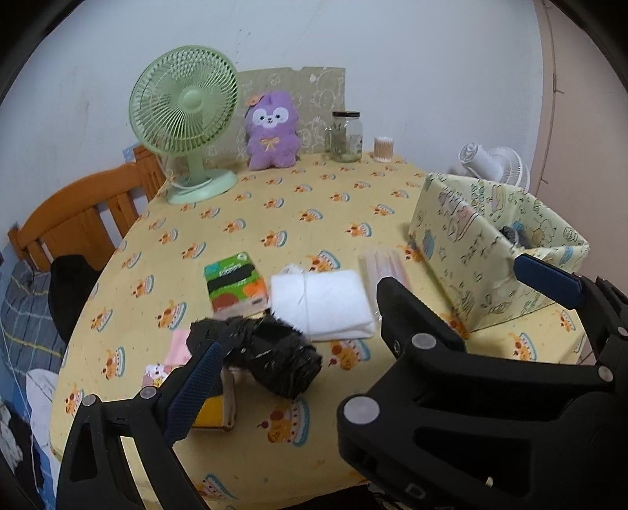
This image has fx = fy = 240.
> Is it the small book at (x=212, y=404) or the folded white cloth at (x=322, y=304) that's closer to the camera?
the small book
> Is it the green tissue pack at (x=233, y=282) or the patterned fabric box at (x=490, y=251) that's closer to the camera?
the patterned fabric box
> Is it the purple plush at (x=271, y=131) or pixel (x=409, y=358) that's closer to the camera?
pixel (x=409, y=358)
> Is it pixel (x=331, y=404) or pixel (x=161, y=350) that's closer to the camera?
pixel (x=331, y=404)
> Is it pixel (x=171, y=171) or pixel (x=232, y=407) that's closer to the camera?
pixel (x=232, y=407)
